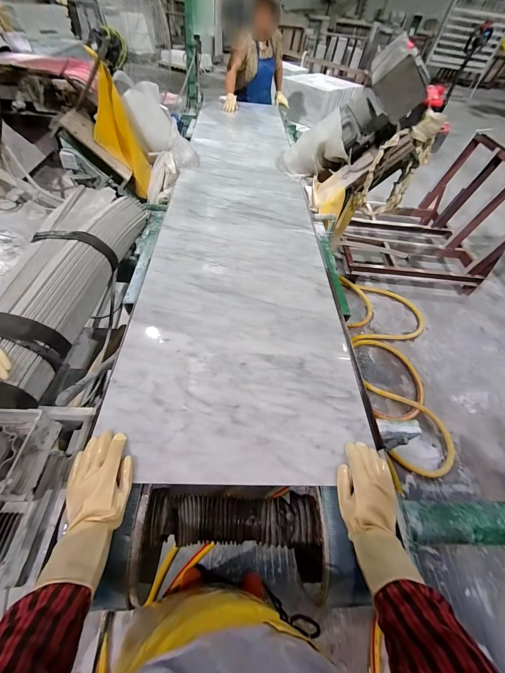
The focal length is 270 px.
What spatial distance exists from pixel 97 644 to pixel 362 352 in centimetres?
166.4

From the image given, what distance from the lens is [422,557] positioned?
1139mm

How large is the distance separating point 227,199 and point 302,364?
83.3 centimetres

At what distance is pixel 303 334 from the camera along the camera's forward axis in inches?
29.44

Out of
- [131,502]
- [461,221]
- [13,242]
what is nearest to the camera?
[131,502]

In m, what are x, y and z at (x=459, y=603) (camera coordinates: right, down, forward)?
(0.776, 1.002, 1.067)

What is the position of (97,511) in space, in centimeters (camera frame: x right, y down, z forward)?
(-25.7, 28.8, 44.2)

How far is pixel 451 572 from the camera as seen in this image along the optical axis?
1.119 meters

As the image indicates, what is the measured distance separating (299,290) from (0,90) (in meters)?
2.199

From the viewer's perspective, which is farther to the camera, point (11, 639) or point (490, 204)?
point (490, 204)

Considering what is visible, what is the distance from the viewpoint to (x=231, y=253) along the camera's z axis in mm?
943

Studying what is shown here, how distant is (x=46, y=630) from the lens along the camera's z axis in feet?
0.894

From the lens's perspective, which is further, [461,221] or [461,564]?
[461,221]

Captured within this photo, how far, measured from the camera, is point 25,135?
1.905 m

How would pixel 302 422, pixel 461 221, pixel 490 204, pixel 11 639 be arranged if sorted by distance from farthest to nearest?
1. pixel 461 221
2. pixel 490 204
3. pixel 302 422
4. pixel 11 639

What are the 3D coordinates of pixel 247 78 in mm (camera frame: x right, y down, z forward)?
(-39, -1855, 1877)

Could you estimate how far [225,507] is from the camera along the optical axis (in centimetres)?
60.5

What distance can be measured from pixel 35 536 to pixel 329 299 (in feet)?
2.853

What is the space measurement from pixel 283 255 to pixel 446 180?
2.104 meters

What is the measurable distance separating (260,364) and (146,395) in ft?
0.930

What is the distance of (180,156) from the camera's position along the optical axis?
4.059 ft

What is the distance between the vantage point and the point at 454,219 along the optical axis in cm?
215.6

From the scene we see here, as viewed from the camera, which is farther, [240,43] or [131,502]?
[240,43]
